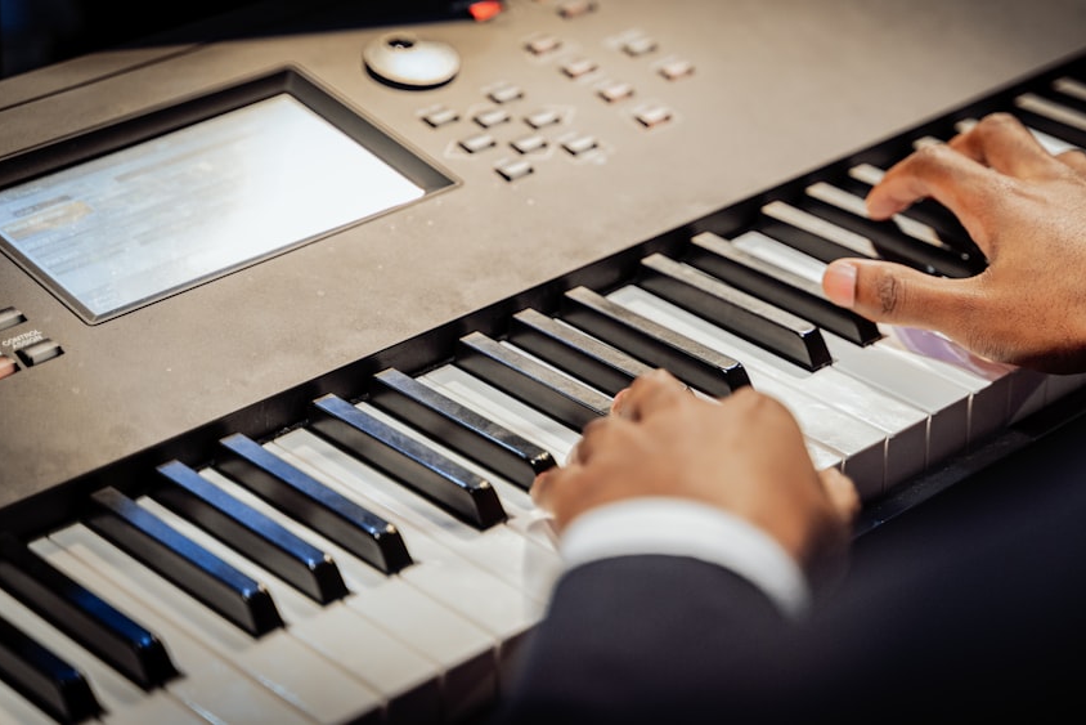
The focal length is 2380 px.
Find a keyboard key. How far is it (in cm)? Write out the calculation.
Position in the image: (183, 562)
Opposite edges: (90, 497), (278, 626)
Size in the image = sqrt((278 - 90)**2 + (626 - 497)**2) = 228 px
Real size ~ 8.2 cm
Distance = focal length * real size / size in the image = 2380 * 8.2 / 228 = 85.6 cm
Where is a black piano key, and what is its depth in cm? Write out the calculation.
Position in the image: (408, 462)
Opposite edges: (313, 403), (503, 519)
Size in the image = sqrt((503 - 313)**2 + (519 - 403)**2) = 223 px
Real size ~ 8.5 cm
Distance = focal length * real size / size in the image = 2380 * 8.5 / 223 = 90.7 cm
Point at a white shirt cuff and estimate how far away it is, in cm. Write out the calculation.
Position in the image: (689, 541)
Opposite edges: (575, 520), (799, 569)
Size in the image = sqrt((799 - 575)**2 + (569 - 520)**2) = 229 px
Real size ~ 7.8 cm
Distance = focal length * real size / size in the image = 2380 * 7.8 / 229 = 81.1 cm
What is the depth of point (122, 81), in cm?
108.2
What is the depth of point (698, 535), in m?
0.810
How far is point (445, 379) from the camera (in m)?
0.966
